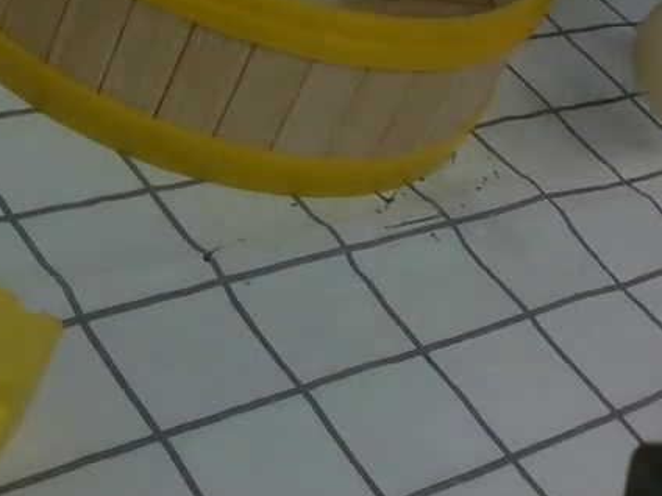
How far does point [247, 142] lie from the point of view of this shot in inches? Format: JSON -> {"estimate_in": 16.4}
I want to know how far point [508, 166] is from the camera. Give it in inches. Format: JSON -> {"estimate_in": 19.5}
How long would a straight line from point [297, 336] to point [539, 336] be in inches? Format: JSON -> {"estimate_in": 3.3}
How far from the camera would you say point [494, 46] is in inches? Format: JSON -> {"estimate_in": 17.3}
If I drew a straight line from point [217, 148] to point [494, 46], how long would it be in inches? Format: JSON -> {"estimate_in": 3.6}
